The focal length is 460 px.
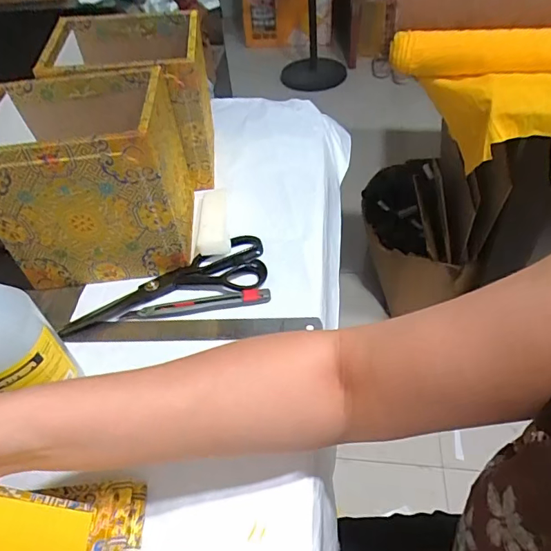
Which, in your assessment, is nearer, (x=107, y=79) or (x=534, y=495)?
(x=534, y=495)

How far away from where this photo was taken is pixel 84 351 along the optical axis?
0.48m

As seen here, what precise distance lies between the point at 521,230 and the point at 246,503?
38.58 inches

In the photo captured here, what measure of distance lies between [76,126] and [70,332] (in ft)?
0.79

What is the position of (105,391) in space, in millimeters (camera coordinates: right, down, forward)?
(-105, 72, 287)

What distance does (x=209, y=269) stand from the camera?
1.750 ft

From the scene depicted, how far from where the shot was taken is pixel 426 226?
116.2 cm

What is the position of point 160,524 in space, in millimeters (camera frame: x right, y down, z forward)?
(-89, 192, 357)

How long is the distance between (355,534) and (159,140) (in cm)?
43.8

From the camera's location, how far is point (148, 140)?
42.3cm

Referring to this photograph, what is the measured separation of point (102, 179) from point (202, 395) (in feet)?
0.81

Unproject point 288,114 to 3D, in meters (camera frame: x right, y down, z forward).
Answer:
(0.021, -0.264, 0.760)

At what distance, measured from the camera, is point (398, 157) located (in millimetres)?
2268

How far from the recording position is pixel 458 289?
118.9 cm

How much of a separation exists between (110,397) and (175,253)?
254 mm

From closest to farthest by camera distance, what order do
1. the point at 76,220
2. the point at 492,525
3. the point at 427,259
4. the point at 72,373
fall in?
the point at 492,525 → the point at 72,373 → the point at 76,220 → the point at 427,259

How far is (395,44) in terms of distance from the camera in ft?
2.53

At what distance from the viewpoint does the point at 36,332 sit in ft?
1.22

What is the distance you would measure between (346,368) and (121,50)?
0.56 metres

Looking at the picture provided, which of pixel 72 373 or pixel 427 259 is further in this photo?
pixel 427 259

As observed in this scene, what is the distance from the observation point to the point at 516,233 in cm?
109.3

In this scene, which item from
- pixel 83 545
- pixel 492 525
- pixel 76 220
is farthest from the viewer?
pixel 76 220

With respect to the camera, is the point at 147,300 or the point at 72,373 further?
the point at 147,300
